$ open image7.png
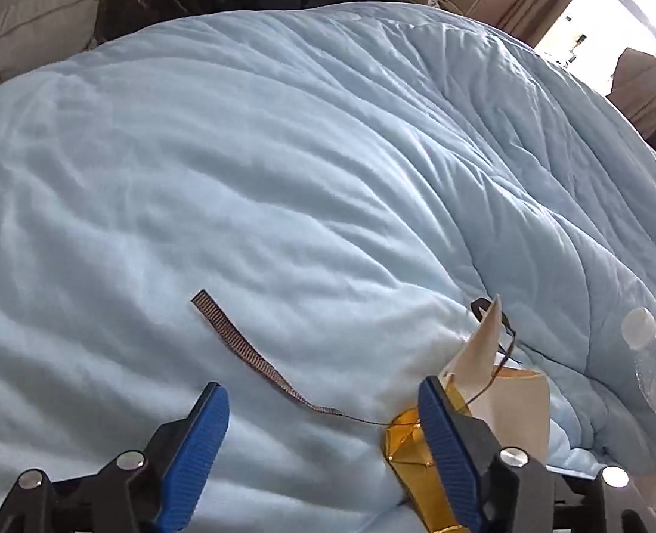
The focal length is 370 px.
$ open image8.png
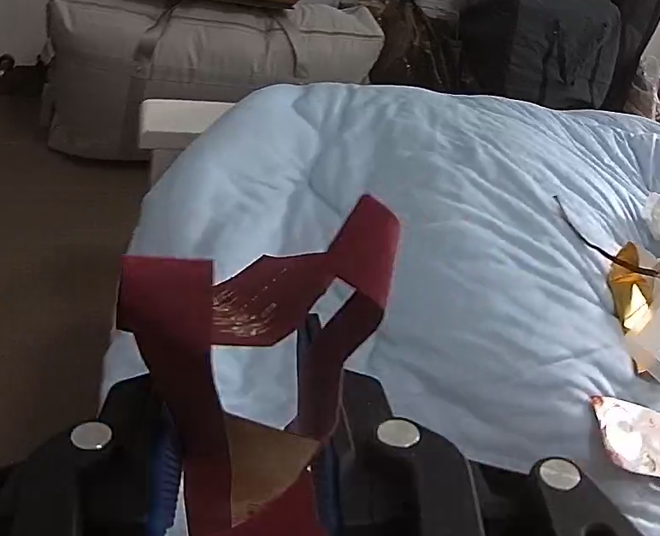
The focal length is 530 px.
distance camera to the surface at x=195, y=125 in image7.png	16.1 centimeters
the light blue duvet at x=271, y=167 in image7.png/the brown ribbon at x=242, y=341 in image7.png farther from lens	the light blue duvet
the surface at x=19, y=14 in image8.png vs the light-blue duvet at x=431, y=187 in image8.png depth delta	53.1 centimeters
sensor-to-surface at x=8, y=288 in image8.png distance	85.1 centimeters
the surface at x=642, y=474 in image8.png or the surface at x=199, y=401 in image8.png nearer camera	the surface at x=199, y=401 in image8.png
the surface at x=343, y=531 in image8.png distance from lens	7.2 centimeters
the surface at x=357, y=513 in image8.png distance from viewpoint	7.4 centimeters
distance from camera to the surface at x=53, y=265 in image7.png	11.3 centimeters
